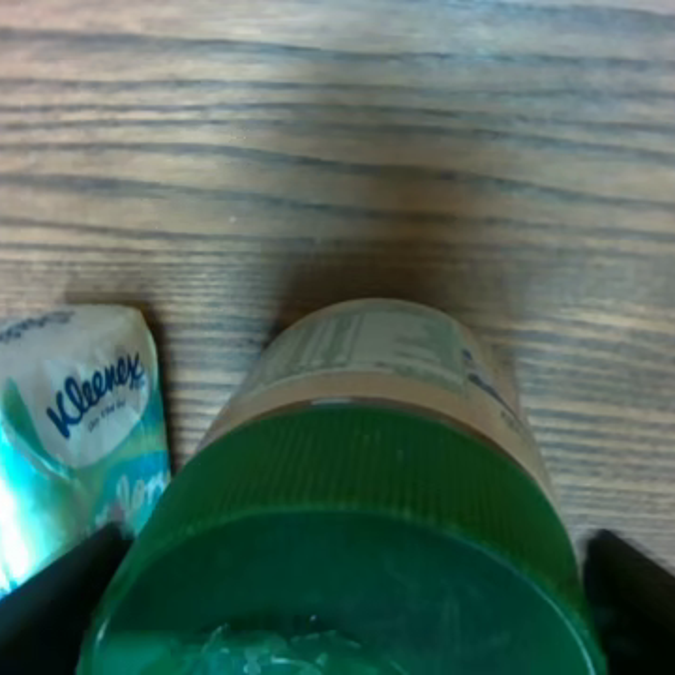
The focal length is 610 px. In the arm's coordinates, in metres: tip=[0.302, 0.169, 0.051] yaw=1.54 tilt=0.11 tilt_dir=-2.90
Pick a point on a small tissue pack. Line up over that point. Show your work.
Small tissue pack: pixel (34, 450)
Where the gripper would land: (383, 400)
Gap right in the picture ≈ -0.060 m
Gap up in the picture ≈ 0.010 m (measured parallel to the ground, though from here the point appears below the landing spot)
Picture right, in the arm's axes = (cos(yaw), sin(yaw)) = (cos(1.54), sin(1.54)) = (0.031, 1.000)
Picture up, in the arm's axes = (-sin(yaw), cos(yaw)) = (-1.000, 0.031)
Move = gap right × picture right + gap up × picture up = -0.060 × (0.031, 1.000) + 0.010 × (-1.000, 0.031) = (-0.012, -0.060) m
Target = tip + move = (0.302, 0.169) + (-0.012, -0.060) = (0.290, 0.109) m
Distance to move = √((-0.012)² + (-0.060)²) = 0.061 m
Lined up before moving (within 0.02 m)? 0.061 ≥ 0.02, so no
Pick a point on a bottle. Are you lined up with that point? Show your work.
Bottle: pixel (345, 565)
Where the gripper would land: (383, 400)
Gap right in the picture ≈ -0.003 m
Gap up in the picture ≈ 0.019 m (measured parallel to the ground, though from here the point appears below the landing spot)
Picture right, in the arm's axes = (cos(yaw), sin(yaw)) = (cos(1.54), sin(1.54)) = (0.031, 1.000)
Picture up, in the arm's axes = (-sin(yaw), cos(yaw)) = (-1.000, 0.031)
Move = gap right × picture right + gap up × picture up = -0.003 × (0.031, 1.000) + 0.019 × (-1.000, 0.031) = (-0.019, -0.002) m
Target = tip + move = (0.302, 0.169) + (-0.019, -0.002) = (0.283, 0.167) m
Distance to move = √((-0.019)² + (-0.002)²) = 0.019 m
Lined up (within 0.02 m)? 0.019 < 0.02, so yes
